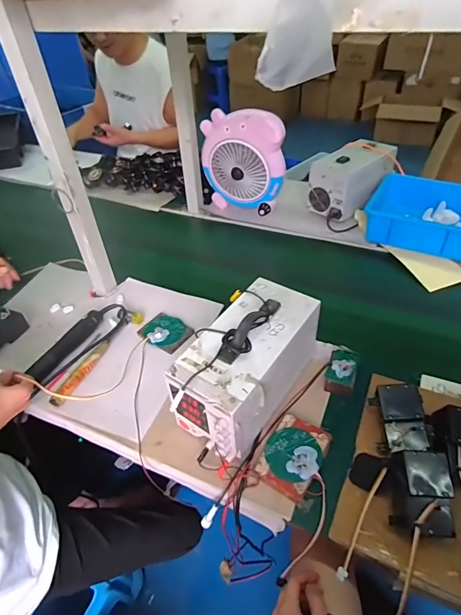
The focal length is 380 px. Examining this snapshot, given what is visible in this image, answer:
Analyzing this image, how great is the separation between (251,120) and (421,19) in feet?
1.986

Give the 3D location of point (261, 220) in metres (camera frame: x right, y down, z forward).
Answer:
(0.091, -0.256, 1.110)

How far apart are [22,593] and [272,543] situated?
0.540 meters

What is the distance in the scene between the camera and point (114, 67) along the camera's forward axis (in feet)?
4.782

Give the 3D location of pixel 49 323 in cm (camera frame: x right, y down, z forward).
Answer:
(-40.4, 3.6, 84.3)

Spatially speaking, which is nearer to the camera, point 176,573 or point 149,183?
point 176,573

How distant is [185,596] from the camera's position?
3.471 ft

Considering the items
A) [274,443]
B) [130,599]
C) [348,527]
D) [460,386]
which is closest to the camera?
[348,527]

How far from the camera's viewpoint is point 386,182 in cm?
104.5

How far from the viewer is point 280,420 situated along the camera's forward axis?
2.064 ft

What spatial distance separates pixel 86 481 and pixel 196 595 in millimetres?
445

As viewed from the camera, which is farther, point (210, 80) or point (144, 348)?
point (210, 80)

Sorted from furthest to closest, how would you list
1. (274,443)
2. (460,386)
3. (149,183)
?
(149,183)
(460,386)
(274,443)

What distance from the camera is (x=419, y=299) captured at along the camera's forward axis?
0.865 m

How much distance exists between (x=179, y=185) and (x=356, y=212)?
56.6 cm

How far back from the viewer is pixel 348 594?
1.838 ft

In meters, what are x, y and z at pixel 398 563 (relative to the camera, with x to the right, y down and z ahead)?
(0.218, 0.332, 0.490)

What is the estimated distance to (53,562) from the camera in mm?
689

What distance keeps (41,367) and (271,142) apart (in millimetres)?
760

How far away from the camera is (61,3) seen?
0.554m

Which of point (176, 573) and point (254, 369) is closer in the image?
point (254, 369)

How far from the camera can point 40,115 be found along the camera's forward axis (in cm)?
63.4

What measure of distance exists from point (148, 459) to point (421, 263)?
746 mm
